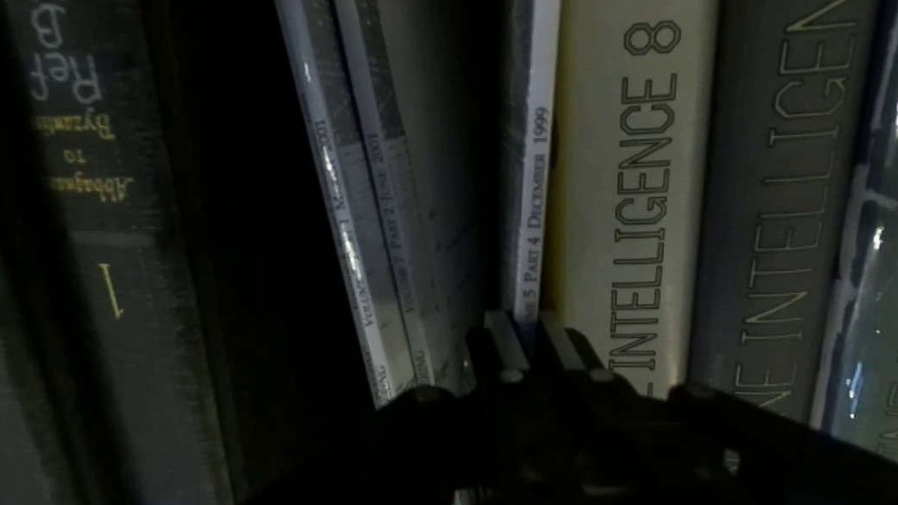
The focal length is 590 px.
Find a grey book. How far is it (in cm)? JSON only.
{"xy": [784, 180], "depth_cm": 16.5}
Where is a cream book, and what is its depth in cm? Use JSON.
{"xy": [638, 180], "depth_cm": 16.9}
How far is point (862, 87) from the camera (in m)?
0.153
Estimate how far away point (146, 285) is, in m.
0.149
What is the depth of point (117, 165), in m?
0.137
